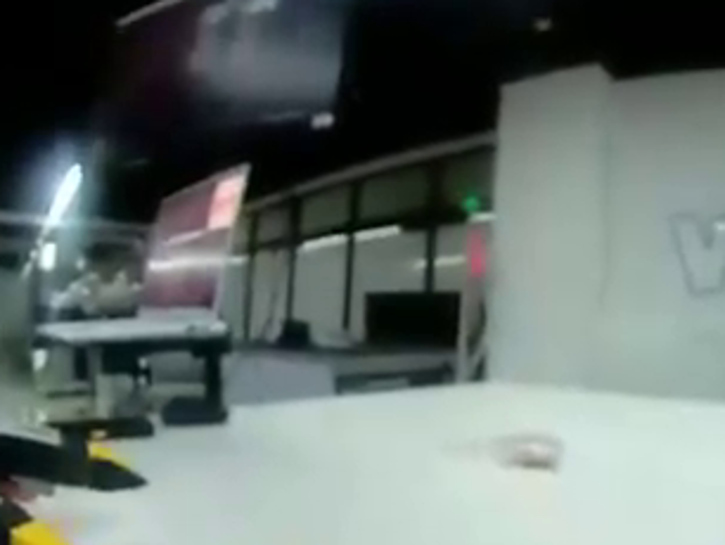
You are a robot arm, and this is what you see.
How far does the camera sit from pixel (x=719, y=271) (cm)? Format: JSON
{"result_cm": 220.5}
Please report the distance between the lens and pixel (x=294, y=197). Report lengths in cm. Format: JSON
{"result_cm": 547.4}
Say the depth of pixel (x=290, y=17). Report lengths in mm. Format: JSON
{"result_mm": 758}
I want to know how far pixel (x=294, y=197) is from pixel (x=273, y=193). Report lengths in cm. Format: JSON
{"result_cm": 28.0}
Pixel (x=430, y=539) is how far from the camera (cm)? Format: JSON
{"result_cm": 29.6}
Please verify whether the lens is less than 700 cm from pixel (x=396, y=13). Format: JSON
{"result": true}
